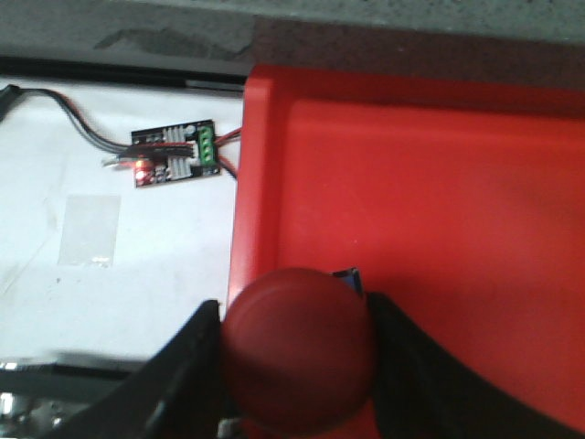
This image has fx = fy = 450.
Is the small circuit board @ column 174, row 153 more than 7 cm in width? Write 1 for yes and 0 for no. -> 0
in the image, relative to the red tray @ column 443, row 187, is the small circuit board @ column 174, row 153 left or right? -> left
